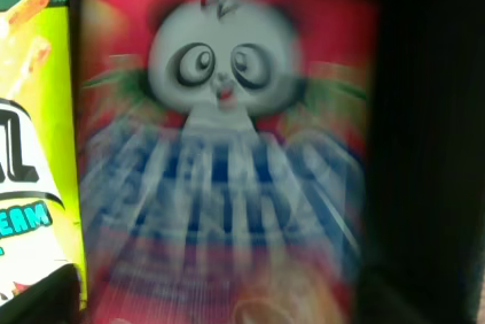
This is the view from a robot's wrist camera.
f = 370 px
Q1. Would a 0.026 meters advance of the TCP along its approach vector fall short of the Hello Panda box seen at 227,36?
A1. no

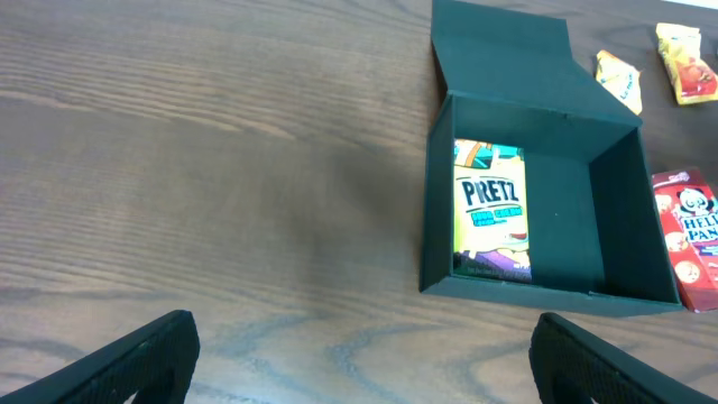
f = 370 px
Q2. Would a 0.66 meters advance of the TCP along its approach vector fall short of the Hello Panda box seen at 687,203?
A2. no

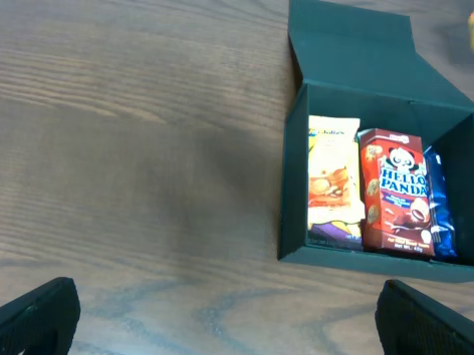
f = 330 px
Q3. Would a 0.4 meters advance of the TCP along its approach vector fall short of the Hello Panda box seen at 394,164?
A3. no

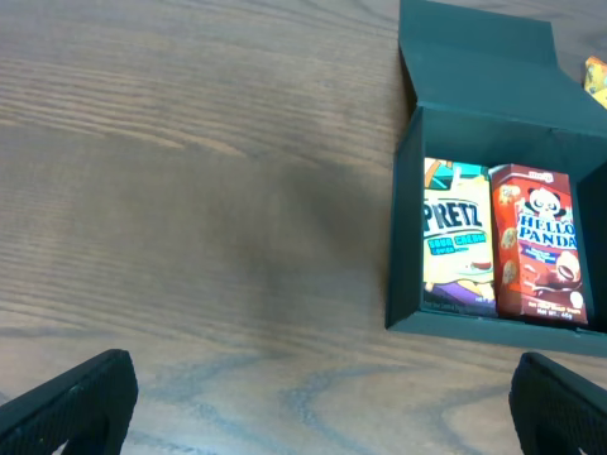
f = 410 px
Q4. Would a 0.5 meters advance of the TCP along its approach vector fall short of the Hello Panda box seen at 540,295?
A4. no

